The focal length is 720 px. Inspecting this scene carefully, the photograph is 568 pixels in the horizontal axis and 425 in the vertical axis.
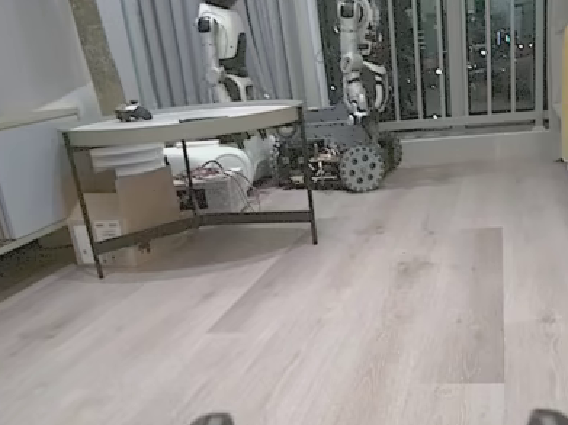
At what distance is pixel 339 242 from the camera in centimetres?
249.6

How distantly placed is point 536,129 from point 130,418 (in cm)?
295.2

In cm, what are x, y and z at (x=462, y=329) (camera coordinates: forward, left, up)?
(158.2, -40.2, -26.6)

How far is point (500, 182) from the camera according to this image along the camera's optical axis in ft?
10.133

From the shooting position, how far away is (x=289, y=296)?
1.991 m

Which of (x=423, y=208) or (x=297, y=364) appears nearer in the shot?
(x=297, y=364)

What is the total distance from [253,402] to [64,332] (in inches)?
29.83

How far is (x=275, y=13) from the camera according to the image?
12.863 feet

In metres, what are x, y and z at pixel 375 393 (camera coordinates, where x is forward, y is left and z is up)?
(1.352, -0.175, -0.350)

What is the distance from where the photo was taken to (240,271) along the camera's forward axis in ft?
7.515

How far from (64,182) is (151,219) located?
0.983 feet

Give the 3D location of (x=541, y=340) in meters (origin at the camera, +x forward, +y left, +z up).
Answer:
(1.470, -0.546, -0.270)

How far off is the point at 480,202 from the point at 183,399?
1.709m

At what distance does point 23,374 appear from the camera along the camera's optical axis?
5.636 feet

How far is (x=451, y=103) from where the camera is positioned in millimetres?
4001

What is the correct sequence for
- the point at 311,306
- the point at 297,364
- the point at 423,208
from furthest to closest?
the point at 423,208, the point at 311,306, the point at 297,364

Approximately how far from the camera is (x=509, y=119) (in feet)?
12.779

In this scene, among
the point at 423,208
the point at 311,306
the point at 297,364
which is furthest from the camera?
the point at 423,208

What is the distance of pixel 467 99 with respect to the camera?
3968 mm

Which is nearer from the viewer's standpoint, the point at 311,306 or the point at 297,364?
the point at 297,364

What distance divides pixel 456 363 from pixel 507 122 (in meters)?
2.734

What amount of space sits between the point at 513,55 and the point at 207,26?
1.564 m
